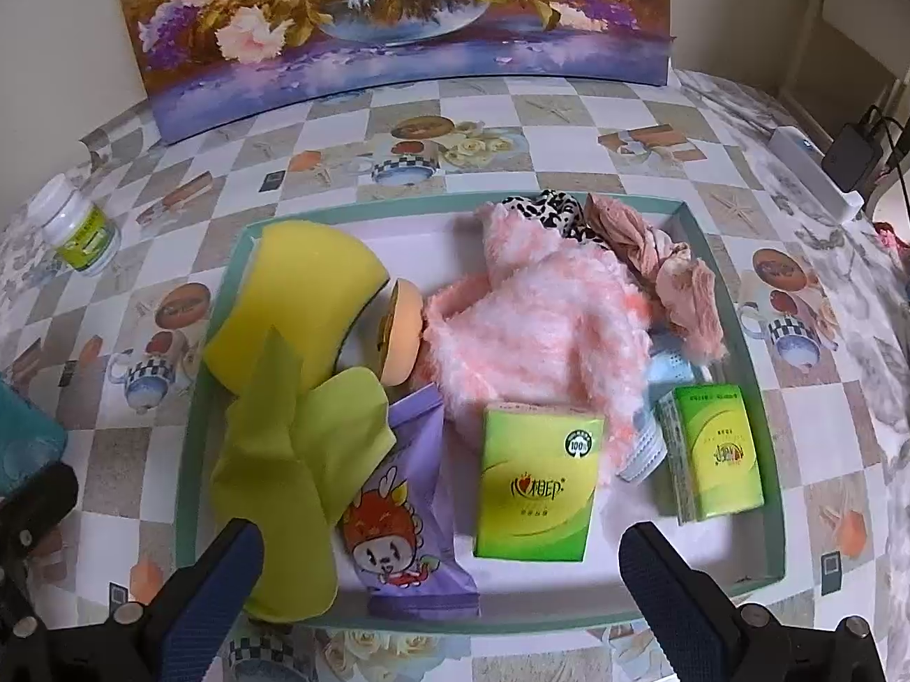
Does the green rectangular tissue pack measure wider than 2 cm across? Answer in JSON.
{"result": true}
